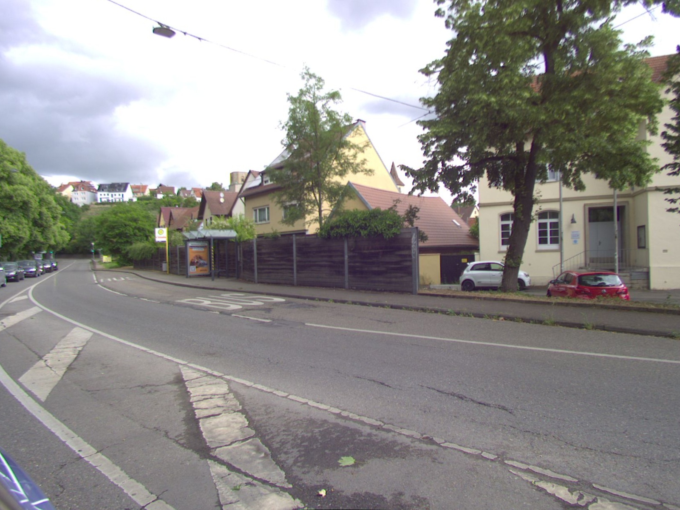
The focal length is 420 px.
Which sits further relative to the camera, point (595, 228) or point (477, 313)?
point (595, 228)

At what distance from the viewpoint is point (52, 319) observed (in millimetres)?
10995

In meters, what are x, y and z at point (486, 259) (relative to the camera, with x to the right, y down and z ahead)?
(8.57, 0.22, 24.72)

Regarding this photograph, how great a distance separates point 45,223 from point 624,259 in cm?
6757

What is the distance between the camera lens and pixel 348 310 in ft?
37.7

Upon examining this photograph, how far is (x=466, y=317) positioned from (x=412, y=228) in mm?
6969

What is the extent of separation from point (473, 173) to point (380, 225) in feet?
15.5

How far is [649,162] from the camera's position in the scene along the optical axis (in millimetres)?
12204

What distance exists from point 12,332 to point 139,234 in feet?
141

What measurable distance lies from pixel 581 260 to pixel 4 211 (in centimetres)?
5804

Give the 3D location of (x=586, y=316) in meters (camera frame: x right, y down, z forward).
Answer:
(5.00, 1.22, 8.58)

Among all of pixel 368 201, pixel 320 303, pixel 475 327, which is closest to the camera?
pixel 475 327

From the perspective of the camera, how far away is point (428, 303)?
11279 mm

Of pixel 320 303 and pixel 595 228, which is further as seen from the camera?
pixel 595 228

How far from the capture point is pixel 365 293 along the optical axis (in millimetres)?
14191

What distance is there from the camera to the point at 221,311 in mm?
12305

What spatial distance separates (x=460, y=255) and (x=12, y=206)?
50067 millimetres

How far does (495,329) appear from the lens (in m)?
8.24

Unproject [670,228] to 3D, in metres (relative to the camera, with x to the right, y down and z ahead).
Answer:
(15.06, -1.17, 19.29)

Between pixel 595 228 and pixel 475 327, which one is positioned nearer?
pixel 475 327

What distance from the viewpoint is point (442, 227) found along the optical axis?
111 feet

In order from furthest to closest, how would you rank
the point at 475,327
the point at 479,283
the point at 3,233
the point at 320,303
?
the point at 3,233 > the point at 479,283 > the point at 320,303 > the point at 475,327

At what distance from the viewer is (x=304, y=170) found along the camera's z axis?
1718cm
